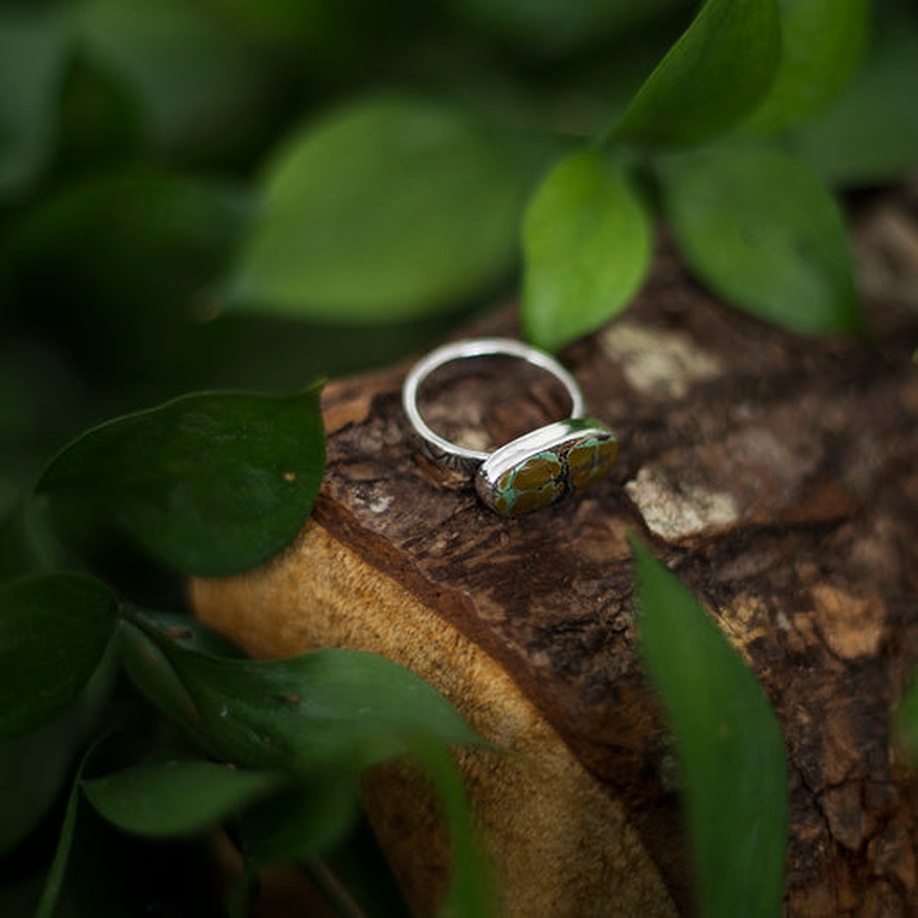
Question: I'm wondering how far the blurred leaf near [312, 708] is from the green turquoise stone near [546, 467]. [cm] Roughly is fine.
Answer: Looks like 4 cm.

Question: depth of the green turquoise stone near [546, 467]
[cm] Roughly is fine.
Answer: It's about 16 cm away.

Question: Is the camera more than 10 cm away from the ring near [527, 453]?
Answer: Yes.

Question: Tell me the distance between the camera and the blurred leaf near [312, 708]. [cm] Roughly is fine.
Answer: 15 cm, roughly.

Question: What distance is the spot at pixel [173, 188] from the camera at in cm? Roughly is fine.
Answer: Its depth is about 21 cm.

